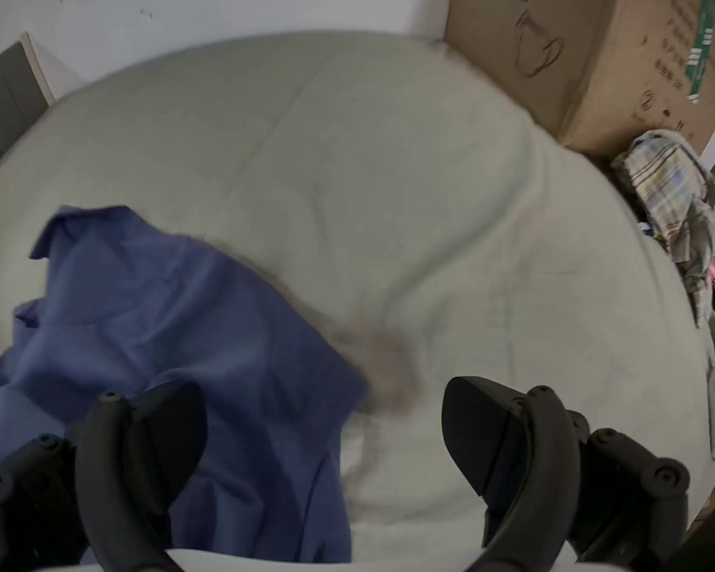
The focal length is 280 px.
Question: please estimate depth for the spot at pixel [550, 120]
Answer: The spot at pixel [550, 120] is at a depth of 315 mm.

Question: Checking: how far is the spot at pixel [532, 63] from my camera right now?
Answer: In this image, the depth of the spot at pixel [532, 63] is roughly 308 mm.

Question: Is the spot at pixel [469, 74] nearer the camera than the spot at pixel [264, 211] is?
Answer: no

